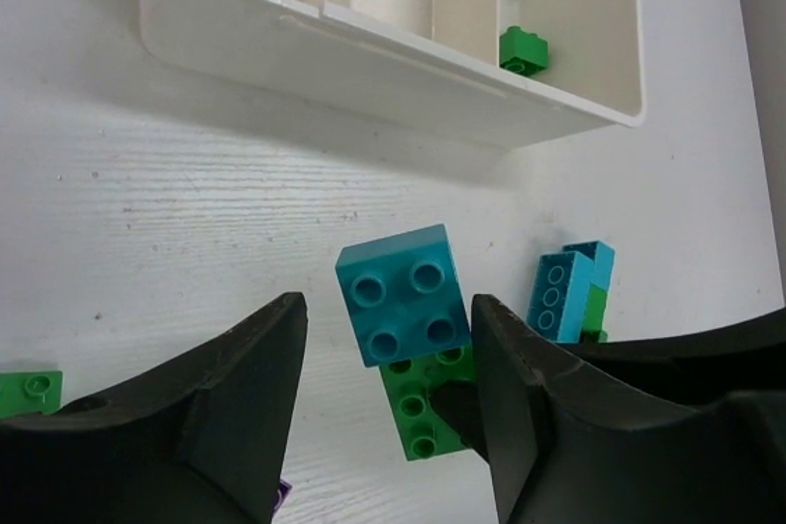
Query: With only the camera's flash lighting them and equally reflective surfaces, which should I tell someone will look brighter, the small green brick @ (598, 294) or the teal lego @ (403, 297)?
Result: The teal lego
Query: In a mirrored copy of this image, which would be further left, the small green brick @ (598, 294) or the teal lego @ (403, 297)?
Result: The small green brick
Query: Measuring each object's horizontal distance from the right edge of the image, which is closer, the teal lego @ (403, 297) or the small green brick @ (598, 294)?
Result: The small green brick
Query: In 'the teal lego @ (403, 297) is ___ the camera than the small green brick @ (598, 294)', which phrase, farther from or closer to, would make the sentence right?
Result: Closer to
